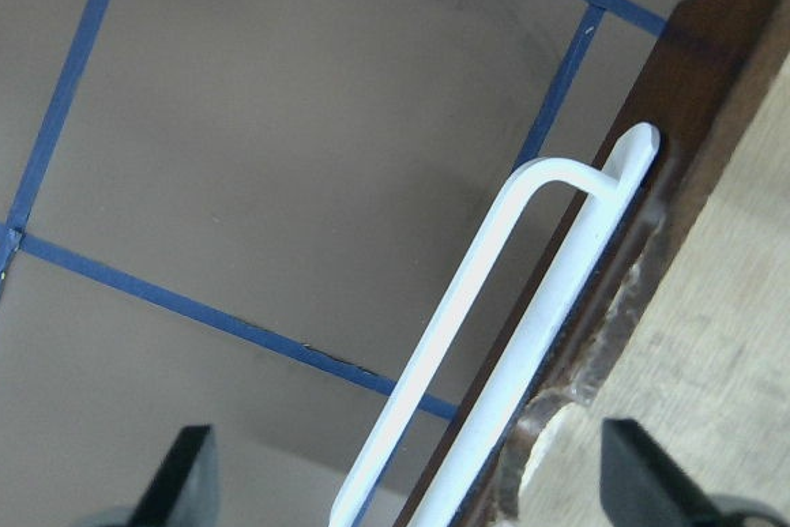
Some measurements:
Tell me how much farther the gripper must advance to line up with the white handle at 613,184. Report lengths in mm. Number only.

47

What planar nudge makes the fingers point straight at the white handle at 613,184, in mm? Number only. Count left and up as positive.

-70, 61

